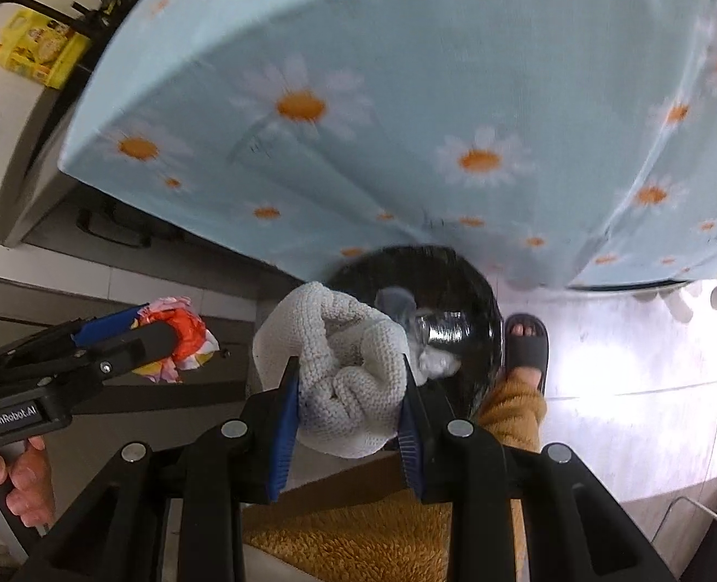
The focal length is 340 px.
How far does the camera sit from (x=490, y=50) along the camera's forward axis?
0.289 feet

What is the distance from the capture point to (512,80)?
3.96 inches

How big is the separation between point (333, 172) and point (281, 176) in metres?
0.035

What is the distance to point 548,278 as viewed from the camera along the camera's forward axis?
1.349 ft

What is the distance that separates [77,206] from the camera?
0.288m

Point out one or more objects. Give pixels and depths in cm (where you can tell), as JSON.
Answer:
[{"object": "yellow package", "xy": [39, 51]}, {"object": "crumpled white knitted cloth", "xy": [343, 365], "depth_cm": 11.5}]

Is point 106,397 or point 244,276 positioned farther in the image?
point 244,276

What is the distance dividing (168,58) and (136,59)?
59 mm

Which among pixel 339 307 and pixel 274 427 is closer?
pixel 274 427

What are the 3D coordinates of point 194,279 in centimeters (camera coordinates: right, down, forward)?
(-45.3, -3.1, 85.6)

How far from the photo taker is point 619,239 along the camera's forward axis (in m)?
0.239

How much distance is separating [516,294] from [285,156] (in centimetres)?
81.0

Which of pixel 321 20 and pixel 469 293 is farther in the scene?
pixel 469 293

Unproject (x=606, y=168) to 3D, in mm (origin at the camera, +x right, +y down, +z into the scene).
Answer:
(142, -68, 143)

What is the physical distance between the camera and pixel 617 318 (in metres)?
0.704

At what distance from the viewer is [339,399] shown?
0.341 ft

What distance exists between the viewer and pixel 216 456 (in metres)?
0.065

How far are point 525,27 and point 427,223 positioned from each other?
0.685 feet
